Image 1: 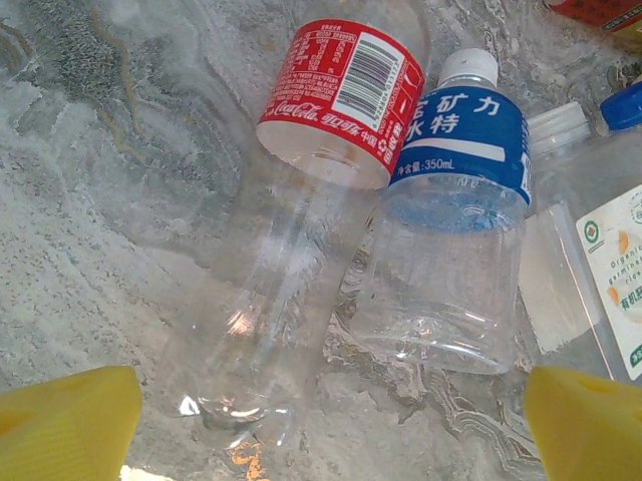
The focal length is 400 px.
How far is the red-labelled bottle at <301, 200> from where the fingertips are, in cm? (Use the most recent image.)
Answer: Approximately 12.4 centimetres.
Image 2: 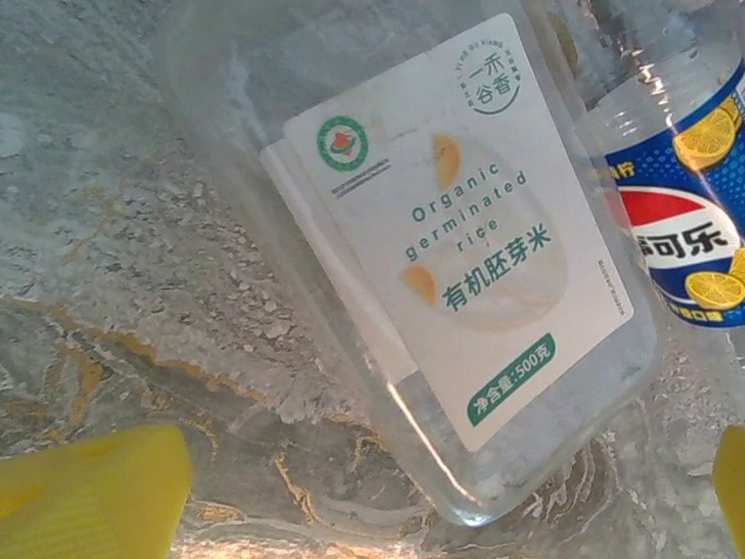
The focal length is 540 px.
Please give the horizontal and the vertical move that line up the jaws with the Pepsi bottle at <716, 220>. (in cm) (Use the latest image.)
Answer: Right: 8.0 centimetres / up: 1.2 centimetres.
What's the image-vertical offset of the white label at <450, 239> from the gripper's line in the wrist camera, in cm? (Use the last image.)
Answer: Up: 2.1 centimetres.
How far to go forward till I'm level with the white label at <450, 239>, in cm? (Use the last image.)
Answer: Approximately 4.4 centimetres.
